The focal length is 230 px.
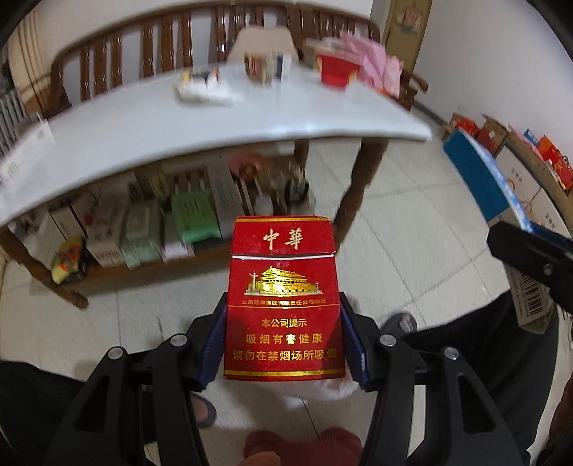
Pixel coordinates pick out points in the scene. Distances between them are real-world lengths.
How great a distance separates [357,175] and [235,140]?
32.7 cm

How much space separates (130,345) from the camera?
0.50m

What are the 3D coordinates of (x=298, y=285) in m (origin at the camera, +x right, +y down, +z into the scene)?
(0.006, 0.025, 0.106)

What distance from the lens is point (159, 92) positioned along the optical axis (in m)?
0.35

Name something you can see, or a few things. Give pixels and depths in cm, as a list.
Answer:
- white plastic bag (308, 392): 32.3 cm
- red cigarette pack (282, 298): 10.3 cm
- shelf (201, 254): 52.7 cm

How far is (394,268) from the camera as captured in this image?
0.77 meters

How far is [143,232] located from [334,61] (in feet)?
1.87

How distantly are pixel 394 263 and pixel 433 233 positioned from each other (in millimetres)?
327

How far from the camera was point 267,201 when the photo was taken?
1.774 feet

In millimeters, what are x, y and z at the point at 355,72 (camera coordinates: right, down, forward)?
(140, -326, 358)

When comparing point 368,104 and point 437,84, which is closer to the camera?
point 368,104

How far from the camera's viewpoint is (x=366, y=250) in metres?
0.81

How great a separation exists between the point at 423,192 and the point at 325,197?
2.010 ft

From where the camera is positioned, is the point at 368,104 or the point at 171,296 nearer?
the point at 368,104

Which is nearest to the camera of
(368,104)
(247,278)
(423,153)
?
(247,278)

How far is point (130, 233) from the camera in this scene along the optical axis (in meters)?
0.45

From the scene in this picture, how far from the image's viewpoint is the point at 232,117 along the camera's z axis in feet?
0.90

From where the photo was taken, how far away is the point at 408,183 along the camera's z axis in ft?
3.63
